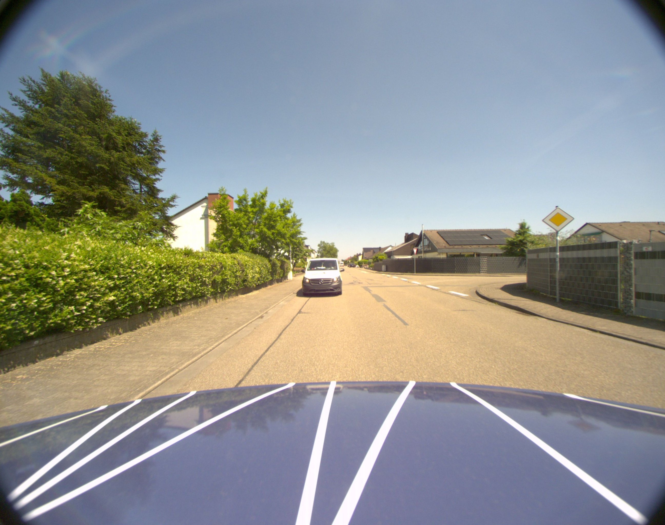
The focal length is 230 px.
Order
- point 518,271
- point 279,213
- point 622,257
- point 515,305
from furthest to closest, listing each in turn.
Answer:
point 518,271 > point 279,213 > point 515,305 > point 622,257

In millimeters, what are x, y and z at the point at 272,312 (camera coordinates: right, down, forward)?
(-2159, 1691, 8252)

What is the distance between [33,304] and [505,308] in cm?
1118

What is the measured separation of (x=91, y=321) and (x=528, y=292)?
49.1ft

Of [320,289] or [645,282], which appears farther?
[320,289]

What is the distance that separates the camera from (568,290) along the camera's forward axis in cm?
784

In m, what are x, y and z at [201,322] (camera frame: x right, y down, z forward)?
(-3.80, 1.66, 6.71)

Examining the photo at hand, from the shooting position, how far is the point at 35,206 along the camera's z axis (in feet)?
47.2

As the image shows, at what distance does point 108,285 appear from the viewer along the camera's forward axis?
4.45m

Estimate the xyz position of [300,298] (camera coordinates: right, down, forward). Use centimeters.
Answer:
(-165, 162, 1147)

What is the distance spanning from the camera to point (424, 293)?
1223 centimetres

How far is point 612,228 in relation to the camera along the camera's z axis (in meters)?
34.6

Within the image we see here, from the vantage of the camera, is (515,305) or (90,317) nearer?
(90,317)

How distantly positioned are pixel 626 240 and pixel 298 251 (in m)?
45.3

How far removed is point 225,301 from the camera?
9621 millimetres

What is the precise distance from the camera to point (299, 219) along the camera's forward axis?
114ft

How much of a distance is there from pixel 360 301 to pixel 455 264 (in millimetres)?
20430

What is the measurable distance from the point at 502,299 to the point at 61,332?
12.8 metres

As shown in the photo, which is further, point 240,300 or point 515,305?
point 240,300

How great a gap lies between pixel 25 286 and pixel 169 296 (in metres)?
3.30

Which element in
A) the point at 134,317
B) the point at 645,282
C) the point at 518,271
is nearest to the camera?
the point at 134,317

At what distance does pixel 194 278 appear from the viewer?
7.18 m

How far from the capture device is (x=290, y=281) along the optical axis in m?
21.3
